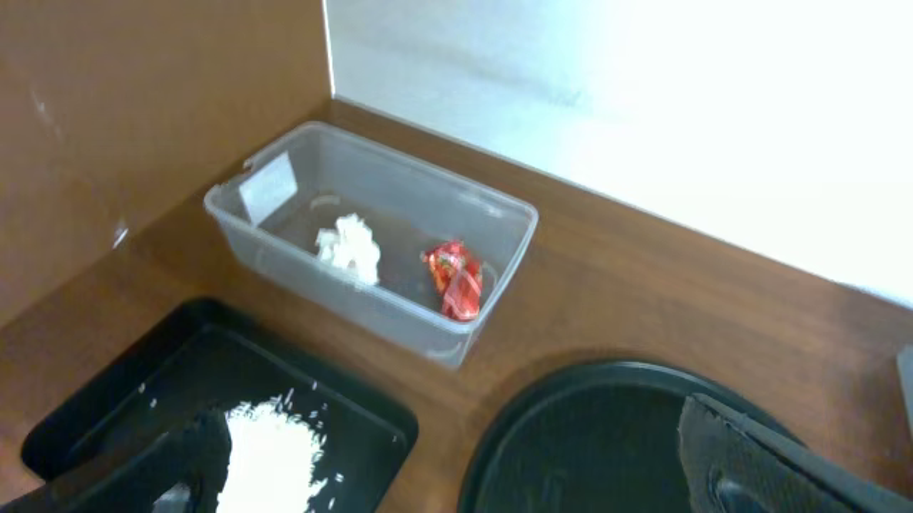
How far is the red wrapper at (x=454, y=268) from the end of the gripper fingers? [mm] Tell me briefly.
Answer:
About 436 mm.
In this wrist-cam shot, is the shallow black tray at (x=207, y=362) on the left or the right side of the fingers? Tell me briefly.
Answer:
Hmm, left.
Along the tool's pointing axis, how far past the tip is the shallow black tray at (x=207, y=362)? [mm] Tell me briefly.
Answer:
Roughly 288 mm ahead of the tips.
